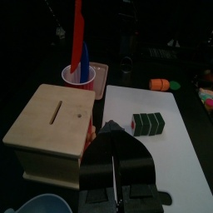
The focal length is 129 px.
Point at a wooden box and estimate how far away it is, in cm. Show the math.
Pixel: (50, 126)
Edges: (11, 126), (85, 140)
Size in pixels = √((85 - 11)² + (140 - 126)²) = 75 px
True size ≈ 15.5 cm
Depth = focal length × true size / size in pixels = 129 × 15.5 / 75 = 26.7 cm
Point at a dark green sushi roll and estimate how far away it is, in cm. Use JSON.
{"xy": [148, 124], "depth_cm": 36.8}
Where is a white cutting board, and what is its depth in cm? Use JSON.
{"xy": [171, 154], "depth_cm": 36.7}
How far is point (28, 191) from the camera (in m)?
0.298
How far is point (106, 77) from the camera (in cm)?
59.1
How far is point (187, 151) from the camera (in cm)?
37.9
